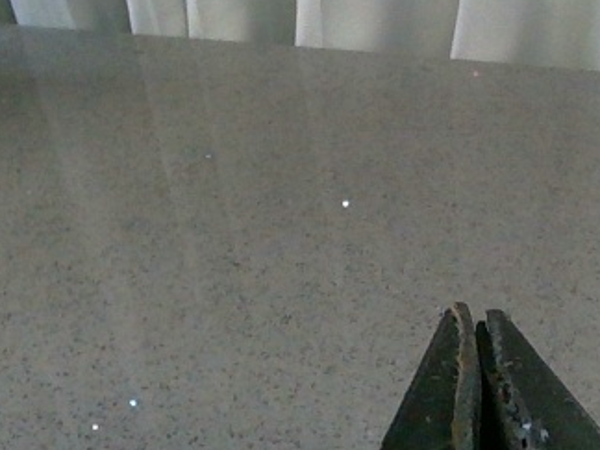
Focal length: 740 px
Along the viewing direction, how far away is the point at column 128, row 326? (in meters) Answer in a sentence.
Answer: The distance between the lens and the point at column 128, row 326 is 0.437 m.
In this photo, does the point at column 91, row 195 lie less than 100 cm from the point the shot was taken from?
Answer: Yes
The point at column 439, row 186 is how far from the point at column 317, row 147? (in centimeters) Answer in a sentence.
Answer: The real-world distance between the point at column 317, row 147 and the point at column 439, row 186 is approximately 10.8 cm.
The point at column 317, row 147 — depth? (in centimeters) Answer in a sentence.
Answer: The distance from the camera to the point at column 317, row 147 is 57.9 cm.
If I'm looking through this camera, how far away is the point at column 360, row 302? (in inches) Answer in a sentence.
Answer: From the viewpoint of this photo, the point at column 360, row 302 is 17.1 in away.
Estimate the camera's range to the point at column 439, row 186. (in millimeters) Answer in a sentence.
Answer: The camera is separated from the point at column 439, row 186 by 523 mm.
